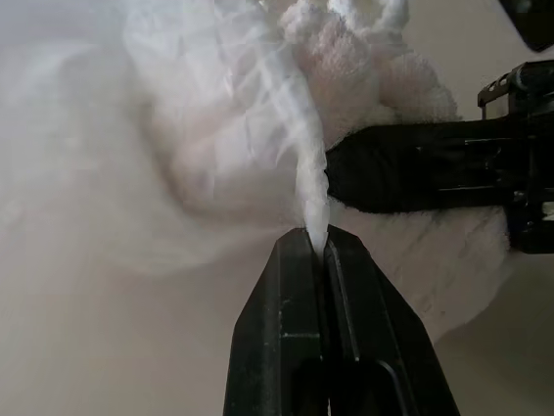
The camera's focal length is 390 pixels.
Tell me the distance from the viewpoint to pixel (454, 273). The camera is 12.7 centimeters from pixel (454, 273).
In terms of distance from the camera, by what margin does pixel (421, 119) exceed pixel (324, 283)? About 5.8 centimeters.
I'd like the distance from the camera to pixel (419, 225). That's 13.0 centimeters.
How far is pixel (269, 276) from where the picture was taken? I'd say 7.4 centimeters.
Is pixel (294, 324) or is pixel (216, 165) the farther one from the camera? Pixel (216, 165) is further.
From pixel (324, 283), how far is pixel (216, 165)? Close to 4.6 centimeters.
